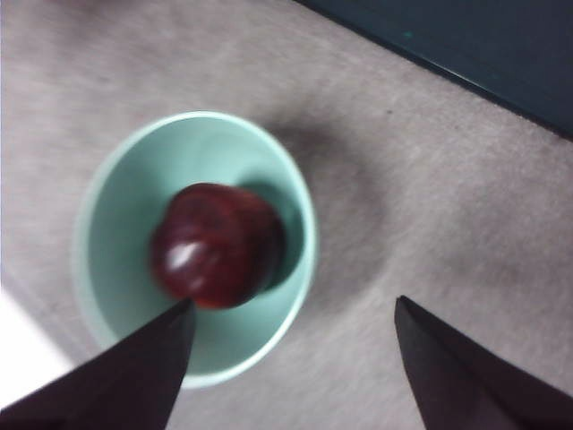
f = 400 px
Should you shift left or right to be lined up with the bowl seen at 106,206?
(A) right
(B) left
(B)
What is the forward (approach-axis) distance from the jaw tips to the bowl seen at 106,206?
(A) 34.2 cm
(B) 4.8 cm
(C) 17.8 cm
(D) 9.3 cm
(D)
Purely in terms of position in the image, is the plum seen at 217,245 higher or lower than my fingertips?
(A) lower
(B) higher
(B)
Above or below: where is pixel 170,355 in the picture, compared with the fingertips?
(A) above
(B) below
(B)
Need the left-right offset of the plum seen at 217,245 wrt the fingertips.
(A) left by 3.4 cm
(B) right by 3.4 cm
(A)
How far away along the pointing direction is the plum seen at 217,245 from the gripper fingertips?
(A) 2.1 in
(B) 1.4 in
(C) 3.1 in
(A)
